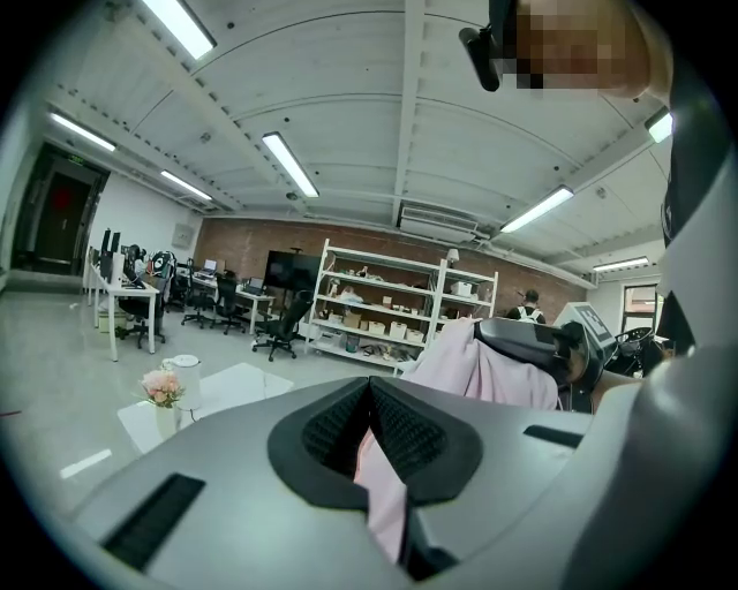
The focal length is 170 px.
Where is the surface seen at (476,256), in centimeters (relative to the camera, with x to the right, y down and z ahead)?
(245.0, -77.9, 350.2)

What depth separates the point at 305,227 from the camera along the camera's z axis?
389.5cm

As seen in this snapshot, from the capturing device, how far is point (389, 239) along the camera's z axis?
3.698 meters

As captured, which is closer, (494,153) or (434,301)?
(494,153)

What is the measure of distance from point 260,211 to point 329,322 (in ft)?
11.573

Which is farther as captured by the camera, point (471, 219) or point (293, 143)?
point (471, 219)

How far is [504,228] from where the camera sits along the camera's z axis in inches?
86.85

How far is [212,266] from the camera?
379.8cm

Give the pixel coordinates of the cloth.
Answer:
(381, 489)

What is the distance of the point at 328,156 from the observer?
2.094 metres

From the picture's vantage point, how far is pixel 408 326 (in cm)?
345.8

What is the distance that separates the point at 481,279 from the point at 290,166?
352.8 cm

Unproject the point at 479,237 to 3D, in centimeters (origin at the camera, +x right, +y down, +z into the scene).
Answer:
(228.3, -108.9, 313.6)

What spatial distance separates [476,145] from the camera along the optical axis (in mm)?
1406

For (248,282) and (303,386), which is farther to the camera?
(248,282)

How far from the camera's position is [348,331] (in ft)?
10.513

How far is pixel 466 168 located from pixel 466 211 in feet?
2.431

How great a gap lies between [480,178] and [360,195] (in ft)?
6.699
